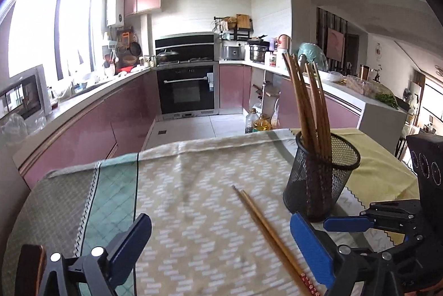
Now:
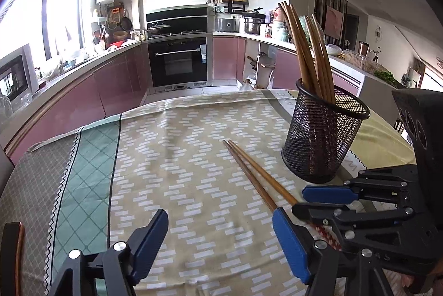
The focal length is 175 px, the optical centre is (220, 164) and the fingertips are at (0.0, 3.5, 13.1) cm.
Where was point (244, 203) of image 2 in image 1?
[250, 242]
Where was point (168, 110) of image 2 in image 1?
[182, 154]
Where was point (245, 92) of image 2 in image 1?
[252, 134]
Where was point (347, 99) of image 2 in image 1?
[342, 147]
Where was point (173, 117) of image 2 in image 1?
[186, 161]
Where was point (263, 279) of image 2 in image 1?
out of view
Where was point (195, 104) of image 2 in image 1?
[206, 149]
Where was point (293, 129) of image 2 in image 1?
[293, 175]
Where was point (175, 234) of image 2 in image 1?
[193, 267]
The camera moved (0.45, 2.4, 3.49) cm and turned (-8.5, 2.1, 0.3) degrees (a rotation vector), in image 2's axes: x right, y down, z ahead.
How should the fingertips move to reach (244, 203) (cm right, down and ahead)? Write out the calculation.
Match in image 1: (250, 242)
Lens distortion: small
With the camera's turn undone = (250, 242) rotated by (8.5, -2.1, -0.3) degrees = (242, 212)
Parallax in y = 212 - 203 = 9 px, too small to triangulate
Estimated depth ≈ 16.5 cm
Right of the camera = (x - centre x) · depth / focal length = (244 - 220) · 16.5 / 175 = 2.3 cm
Down from the camera = (y - centre y) · depth / focal length = (203 - 164) · 16.5 / 175 = 3.7 cm
Offset = (right, down, depth) - fingertips = (2.3, 3.7, 16.5) - (0.0, 3.5, 13.1) = (2.3, 0.2, 3.4) cm
Is that point where the fingertips would close? no
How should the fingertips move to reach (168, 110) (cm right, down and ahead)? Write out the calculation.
Match in image 1: (182, 154)
Lens distortion: too large to triangulate
Estimated depth ≈ 26.7 cm
Right of the camera ≈ -8.5 cm
Down from the camera ≈ -8.9 cm
Offset = (right, down, depth) - fingertips = (-8.5, -8.9, 26.7) - (0.0, 3.5, 13.1) = (-8.5, -12.4, 13.6) cm
Is that point where the fingertips would close? no
